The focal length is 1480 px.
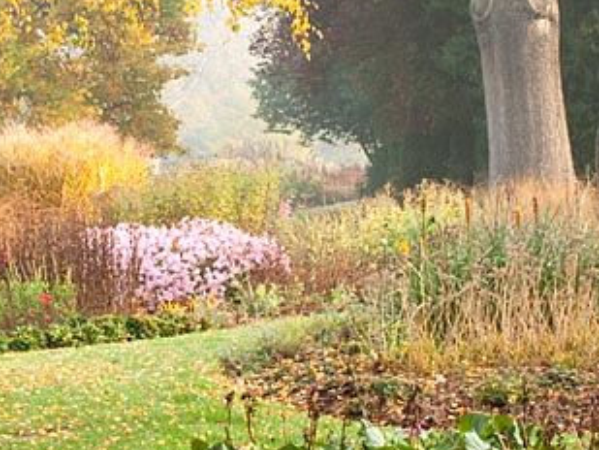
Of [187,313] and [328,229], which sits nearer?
[187,313]

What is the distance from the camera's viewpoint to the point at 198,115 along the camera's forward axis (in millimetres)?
63119

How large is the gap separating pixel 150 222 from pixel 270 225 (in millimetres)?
1170

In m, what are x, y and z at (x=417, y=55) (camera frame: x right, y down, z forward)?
(1.70, -2.46, 21.72)

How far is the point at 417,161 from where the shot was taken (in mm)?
22890

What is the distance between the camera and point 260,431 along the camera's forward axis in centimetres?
625

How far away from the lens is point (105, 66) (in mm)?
21322

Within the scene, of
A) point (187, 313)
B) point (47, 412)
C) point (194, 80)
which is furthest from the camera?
point (194, 80)

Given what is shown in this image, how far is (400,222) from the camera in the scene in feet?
37.0

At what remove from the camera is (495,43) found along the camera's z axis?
17373 mm

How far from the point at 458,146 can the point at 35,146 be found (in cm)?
921

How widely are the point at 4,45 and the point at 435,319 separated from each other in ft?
39.6

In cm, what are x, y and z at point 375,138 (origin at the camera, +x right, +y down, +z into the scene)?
(128, -148, 2563)

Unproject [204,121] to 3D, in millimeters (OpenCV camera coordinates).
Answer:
(-4039, -4411, 62894)

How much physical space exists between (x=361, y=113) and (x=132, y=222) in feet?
38.0

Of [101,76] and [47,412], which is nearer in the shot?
[47,412]

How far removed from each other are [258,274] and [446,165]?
409 inches

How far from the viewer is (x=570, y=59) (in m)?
20.5

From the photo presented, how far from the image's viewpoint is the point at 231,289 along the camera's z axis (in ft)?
40.3

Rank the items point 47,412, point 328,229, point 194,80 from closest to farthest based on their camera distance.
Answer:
point 47,412 → point 328,229 → point 194,80

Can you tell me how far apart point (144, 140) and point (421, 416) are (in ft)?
51.5

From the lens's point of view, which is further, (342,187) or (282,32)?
(342,187)

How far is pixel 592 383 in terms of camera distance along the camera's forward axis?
282 inches
